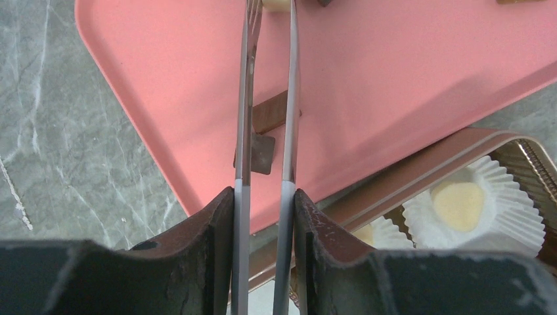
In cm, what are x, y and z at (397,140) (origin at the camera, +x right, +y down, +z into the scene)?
(8.4, -1.4, 20.0)

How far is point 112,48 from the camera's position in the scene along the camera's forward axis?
216 millimetres

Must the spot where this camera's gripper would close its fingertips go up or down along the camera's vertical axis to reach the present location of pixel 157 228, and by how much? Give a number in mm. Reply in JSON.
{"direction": "down", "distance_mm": 42}

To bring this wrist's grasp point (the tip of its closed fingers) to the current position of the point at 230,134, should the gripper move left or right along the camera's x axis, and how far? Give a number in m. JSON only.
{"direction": "left", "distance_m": 0.030}

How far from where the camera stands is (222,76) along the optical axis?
20.9 cm

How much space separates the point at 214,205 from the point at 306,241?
4.7 cm

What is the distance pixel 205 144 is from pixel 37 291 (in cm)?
19.1

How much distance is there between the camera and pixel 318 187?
0.211 metres

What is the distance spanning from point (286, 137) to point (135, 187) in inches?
6.36

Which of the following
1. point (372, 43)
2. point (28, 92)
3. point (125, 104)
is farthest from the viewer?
point (28, 92)

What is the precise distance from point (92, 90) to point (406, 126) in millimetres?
245

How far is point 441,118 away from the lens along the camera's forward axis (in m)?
0.194

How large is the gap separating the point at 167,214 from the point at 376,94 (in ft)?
0.618

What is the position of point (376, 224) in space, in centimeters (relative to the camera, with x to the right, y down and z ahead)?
(6.6, 4.4, 18.9)

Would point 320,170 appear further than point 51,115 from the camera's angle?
No

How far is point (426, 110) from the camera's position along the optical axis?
19.4 cm

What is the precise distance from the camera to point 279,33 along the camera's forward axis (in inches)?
7.83

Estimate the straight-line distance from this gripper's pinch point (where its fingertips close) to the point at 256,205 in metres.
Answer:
0.076

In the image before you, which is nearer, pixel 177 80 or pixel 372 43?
pixel 372 43

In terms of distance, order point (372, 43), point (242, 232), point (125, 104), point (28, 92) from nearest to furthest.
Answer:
1. point (242, 232)
2. point (372, 43)
3. point (125, 104)
4. point (28, 92)

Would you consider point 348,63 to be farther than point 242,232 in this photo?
Yes

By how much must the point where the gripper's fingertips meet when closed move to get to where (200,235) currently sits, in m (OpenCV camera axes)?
(-0.017, 0.005, -0.067)

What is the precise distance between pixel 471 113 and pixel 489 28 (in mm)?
55

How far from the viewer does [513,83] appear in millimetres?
183

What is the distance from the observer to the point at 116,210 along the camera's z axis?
242mm

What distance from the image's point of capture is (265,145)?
7.70 inches

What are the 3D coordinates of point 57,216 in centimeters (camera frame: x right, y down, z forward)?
(-19.7, 5.2, 25.1)
